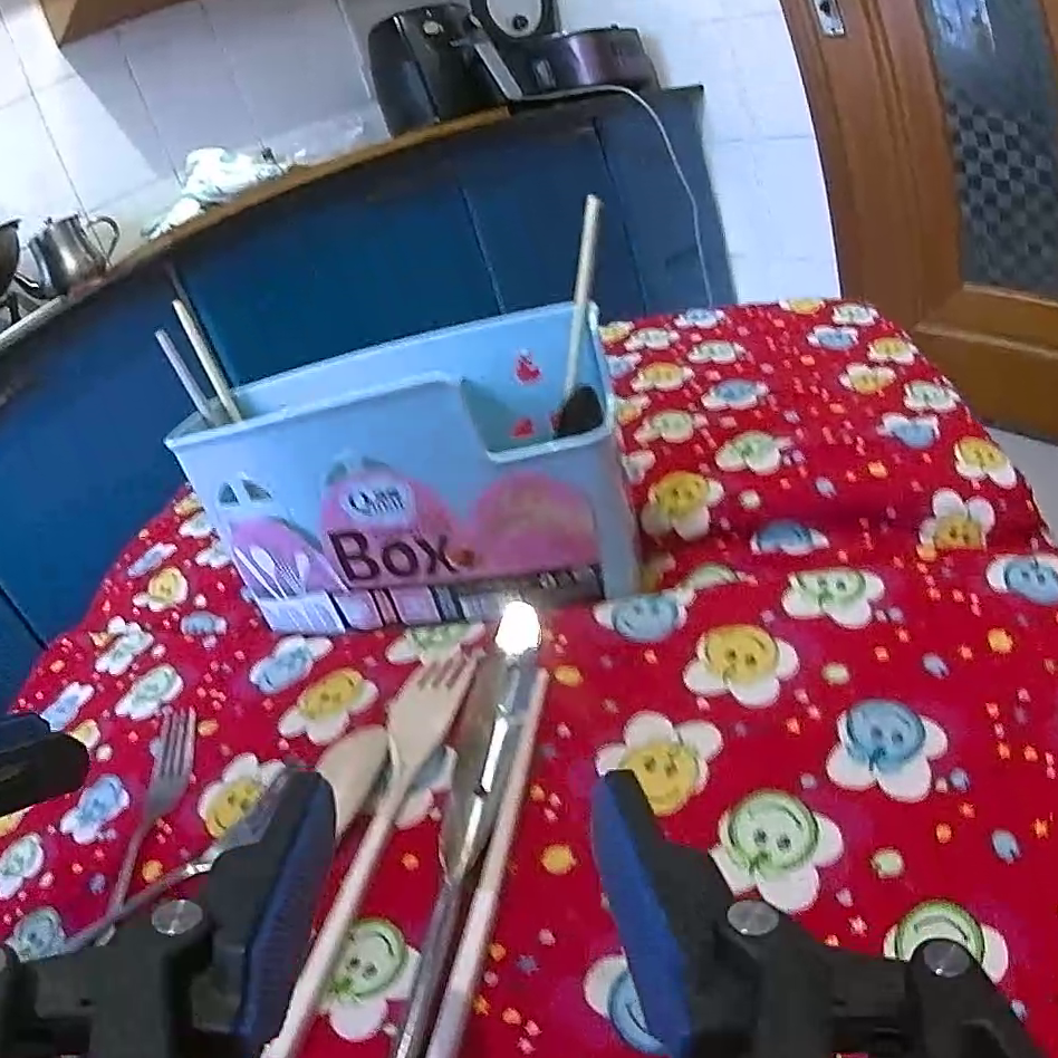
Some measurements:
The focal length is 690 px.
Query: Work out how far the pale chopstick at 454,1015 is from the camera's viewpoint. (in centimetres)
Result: Roughly 15.8 cm.
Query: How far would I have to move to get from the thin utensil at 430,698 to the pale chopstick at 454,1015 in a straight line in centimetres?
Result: Roughly 12.1 cm.
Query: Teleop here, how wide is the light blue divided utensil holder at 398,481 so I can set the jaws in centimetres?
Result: Roughly 12.8 cm.
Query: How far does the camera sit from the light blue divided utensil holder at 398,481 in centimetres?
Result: Roughly 26.0 cm.
